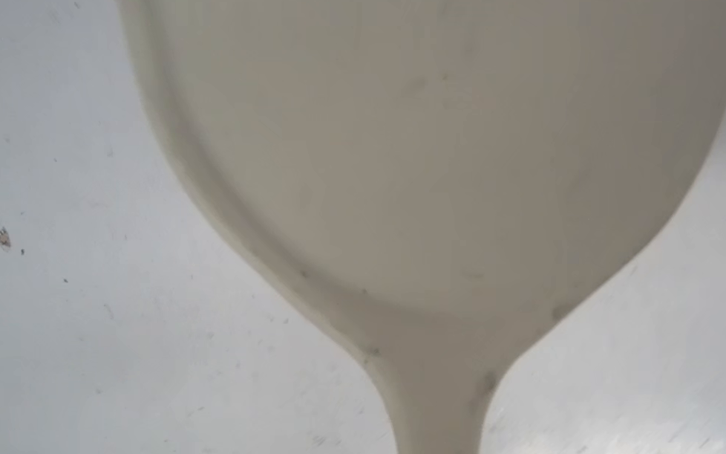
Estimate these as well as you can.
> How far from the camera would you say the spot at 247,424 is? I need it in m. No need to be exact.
0.25 meters.
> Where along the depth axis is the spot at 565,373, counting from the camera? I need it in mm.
191 millimeters.
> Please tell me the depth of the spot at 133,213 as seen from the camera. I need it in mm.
264 millimeters.
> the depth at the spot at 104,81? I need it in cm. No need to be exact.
26 centimeters.
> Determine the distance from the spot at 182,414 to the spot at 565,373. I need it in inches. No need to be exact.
8 inches.
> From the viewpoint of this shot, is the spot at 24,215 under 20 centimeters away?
Nope.
